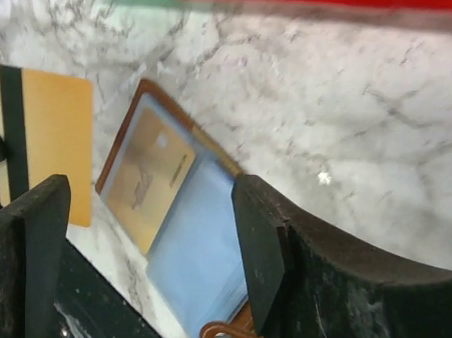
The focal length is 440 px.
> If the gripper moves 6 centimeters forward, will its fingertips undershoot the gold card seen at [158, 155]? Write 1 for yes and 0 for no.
1
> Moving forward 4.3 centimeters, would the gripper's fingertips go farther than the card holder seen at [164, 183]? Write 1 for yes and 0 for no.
0
